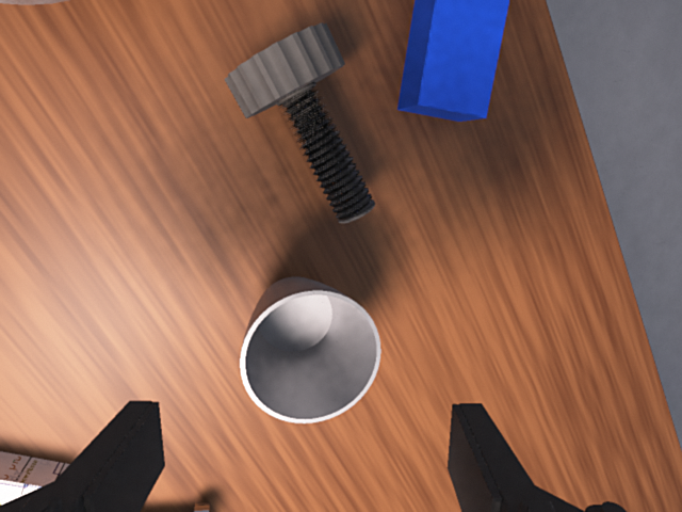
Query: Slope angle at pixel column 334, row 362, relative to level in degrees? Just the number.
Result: 80
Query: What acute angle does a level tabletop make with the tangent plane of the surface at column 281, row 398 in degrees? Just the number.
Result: 82
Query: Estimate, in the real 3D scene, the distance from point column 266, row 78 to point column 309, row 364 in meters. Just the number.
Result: 0.136
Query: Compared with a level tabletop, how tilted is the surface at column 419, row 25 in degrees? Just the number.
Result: 90
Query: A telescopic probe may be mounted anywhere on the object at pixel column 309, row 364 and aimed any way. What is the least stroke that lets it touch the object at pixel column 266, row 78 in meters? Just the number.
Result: 0.029
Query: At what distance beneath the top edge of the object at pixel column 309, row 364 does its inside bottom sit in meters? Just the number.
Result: 0.050
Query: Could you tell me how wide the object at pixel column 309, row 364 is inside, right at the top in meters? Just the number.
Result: 0.055
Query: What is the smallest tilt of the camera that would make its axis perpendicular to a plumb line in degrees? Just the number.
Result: 71
